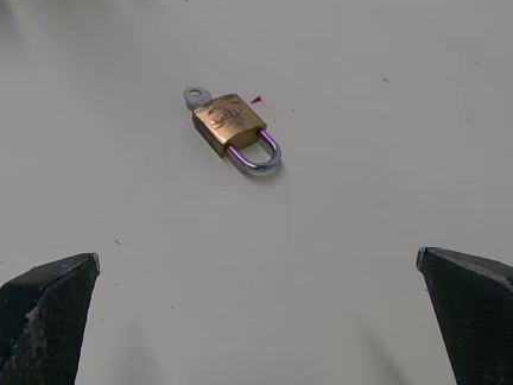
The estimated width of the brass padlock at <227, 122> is 2.4cm.
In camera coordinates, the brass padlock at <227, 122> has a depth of 19.5cm.
